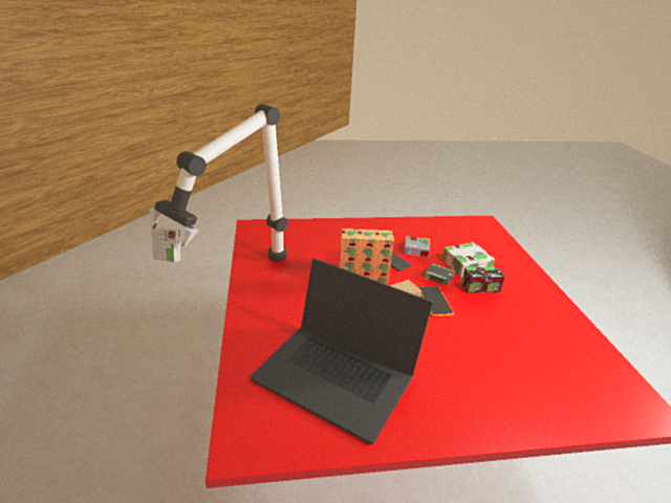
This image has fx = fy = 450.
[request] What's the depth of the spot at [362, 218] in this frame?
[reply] 199 cm.
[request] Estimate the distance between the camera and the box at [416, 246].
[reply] 173 cm.
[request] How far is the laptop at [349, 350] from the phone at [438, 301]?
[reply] 39 cm.
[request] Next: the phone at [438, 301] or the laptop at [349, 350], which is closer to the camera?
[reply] The laptop.
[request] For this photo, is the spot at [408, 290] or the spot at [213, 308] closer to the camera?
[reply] The spot at [408, 290].
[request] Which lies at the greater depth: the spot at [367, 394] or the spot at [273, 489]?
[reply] The spot at [273, 489].
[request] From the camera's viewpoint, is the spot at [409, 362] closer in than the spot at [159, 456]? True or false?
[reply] True.
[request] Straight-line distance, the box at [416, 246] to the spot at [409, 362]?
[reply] 64 cm.
